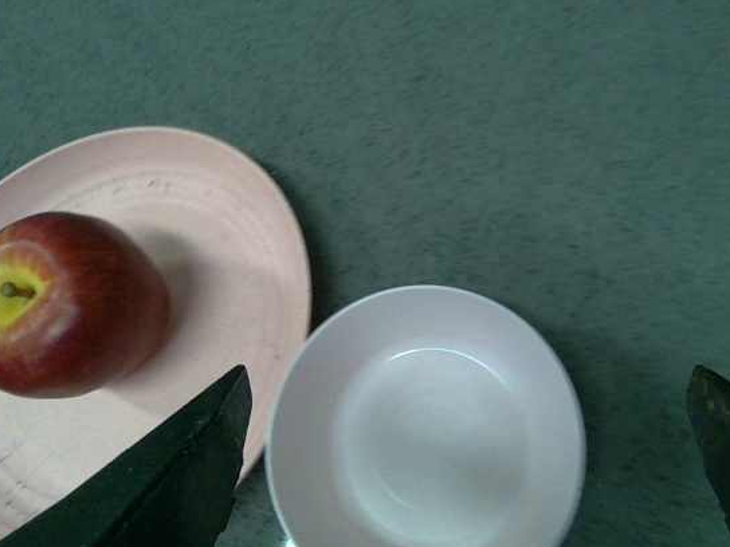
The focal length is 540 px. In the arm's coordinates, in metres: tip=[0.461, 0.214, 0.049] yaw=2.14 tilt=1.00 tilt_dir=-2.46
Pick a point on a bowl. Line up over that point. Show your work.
Bowl: at (427, 447)
Where the gripper would land: (487, 463)
Error right in the picture: about -0.026 m
Error up in the picture: about 0.007 m
Picture right, in the arm's axes = (cos(yaw), sin(yaw)) = (cos(2.14), sin(2.14)) = (-0.539, 0.842)
Picture up, in the arm's axes = (-sin(yaw), cos(yaw)) = (-0.842, -0.539)
Move = error right * picture right + error up * picture up = -0.026 * (-0.539, 0.842) + 0.007 * (-0.842, -0.539) = (0.008, -0.026) m
Target = tip + move = (0.461, 0.214) + (0.008, -0.026) = (0.469, 0.188) m
Length of the move = sqrt(0.008^2 + (-0.026)^2) = 0.027 m
Lined up already (within 0.02 m)? 0.027 >= 0.02, so no
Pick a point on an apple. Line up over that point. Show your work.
Apple: at (74, 294)
Where the gripper would land: (487, 463)
Error right in the picture: about -0.156 m
Error up in the picture: about 0.056 m
Picture right, in the arm's axes = (cos(yaw), sin(yaw)) = (cos(2.14), sin(2.14)) = (-0.539, 0.842)
Picture up, in the arm's axes = (-sin(yaw), cos(yaw)) = (-0.842, -0.539)
Move = error right * picture right + error up * picture up = -0.156 * (-0.539, 0.842) + 0.056 * (-0.842, -0.539) = (0.037, -0.162) m
Target = tip + move = (0.461, 0.214) + (0.037, -0.162) = (0.498, 0.052) m
Length of the move = sqrt(0.037^2 + (-0.162)^2) = 0.166 m
Lined up already (within 0.02 m)? 0.166 >= 0.02, so no
